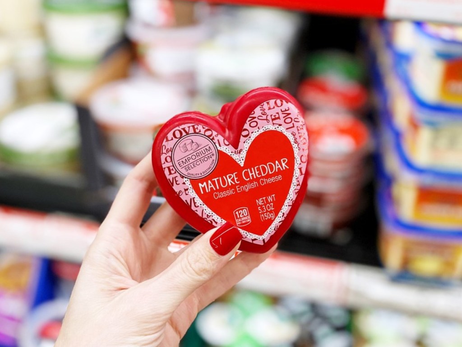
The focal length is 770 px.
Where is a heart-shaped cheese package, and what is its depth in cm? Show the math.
Position in the image: (237, 166)
Edge pixels: (158, 181), (307, 152)
Apparent size = sqrt((307 - 158)^2 + (181 - 152)^2) = 152 px
Actual size: about 8.0 cm
Depth = focal length * actual size / apparent size = 770 * 8.0 / 152 = 40.5 cm
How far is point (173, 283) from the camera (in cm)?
38.4
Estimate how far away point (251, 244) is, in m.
0.42
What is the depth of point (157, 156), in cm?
39.9
